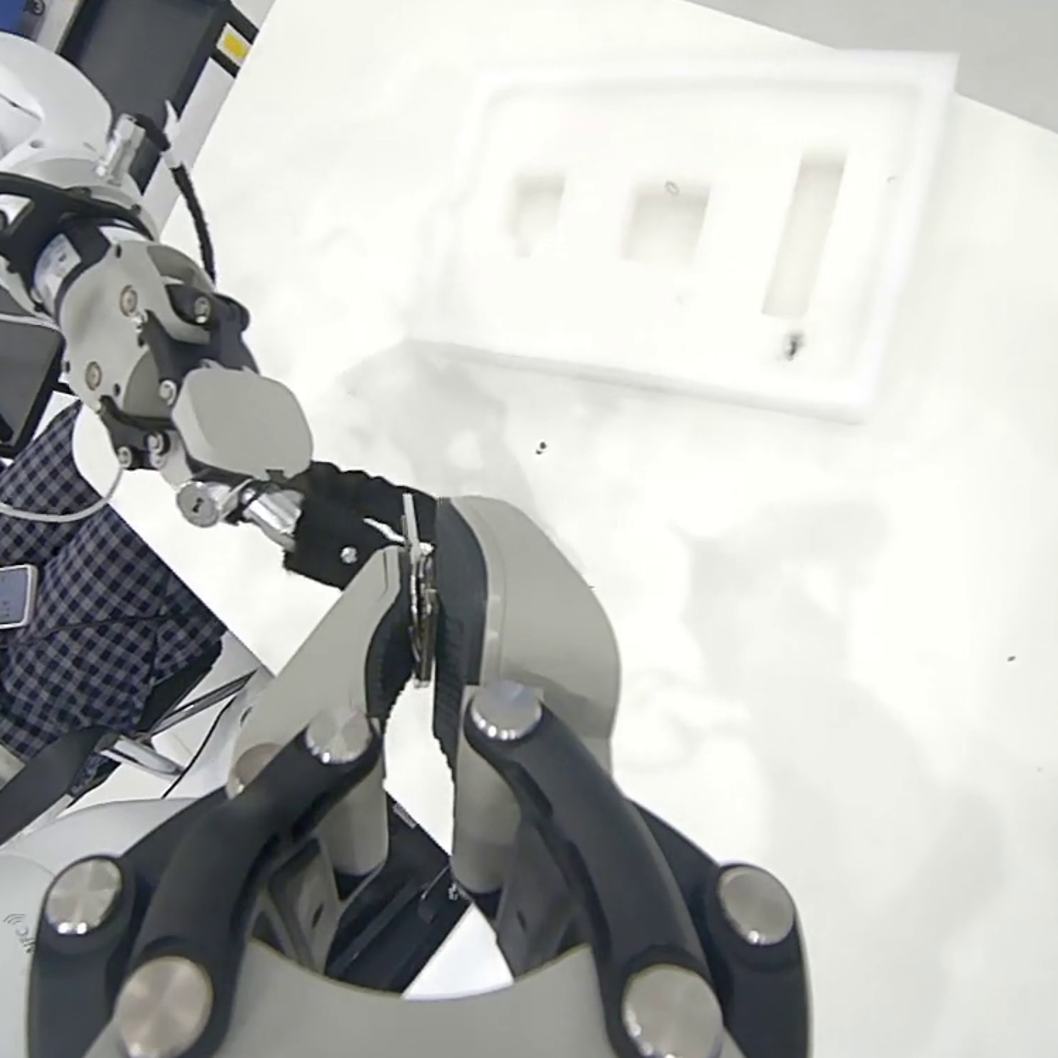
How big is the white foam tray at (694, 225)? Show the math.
Real size ≈ 31.2 cm
Edge pixels: (457, 162), (915, 241)
Size in pixels = √((915 - 457)² + (241 - 162)²) = 465 px
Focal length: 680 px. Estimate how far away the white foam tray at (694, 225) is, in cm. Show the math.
Depth = focal length × real size / size in pixels = 680 × 31.2 / 465 = 45.6 cm
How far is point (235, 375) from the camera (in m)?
0.266
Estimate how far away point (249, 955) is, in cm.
6.4
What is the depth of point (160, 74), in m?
0.942
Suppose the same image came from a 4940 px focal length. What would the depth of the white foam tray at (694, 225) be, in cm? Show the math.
Depth = focal length × real size / size in pixels = 4940 × 31.2 / 465 = 331.5 cm
